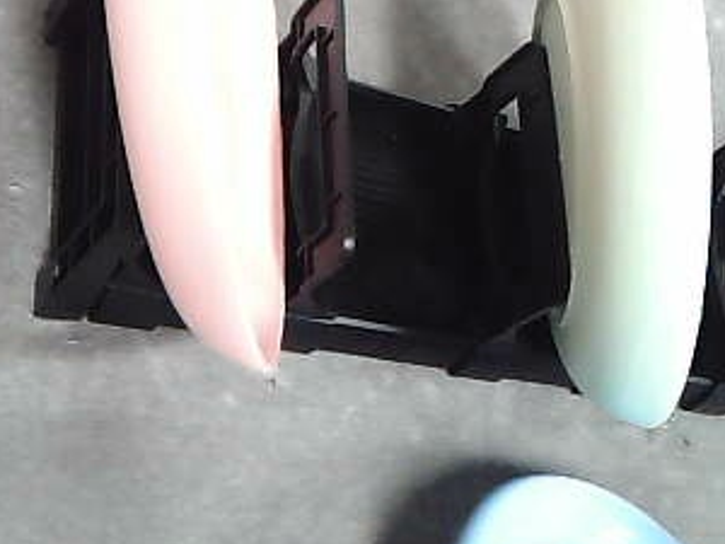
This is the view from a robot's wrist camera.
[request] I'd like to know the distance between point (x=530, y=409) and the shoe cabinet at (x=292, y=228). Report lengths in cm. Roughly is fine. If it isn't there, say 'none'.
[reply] none
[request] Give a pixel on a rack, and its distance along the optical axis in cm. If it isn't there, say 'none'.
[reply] (x=402, y=213), 46 centimetres
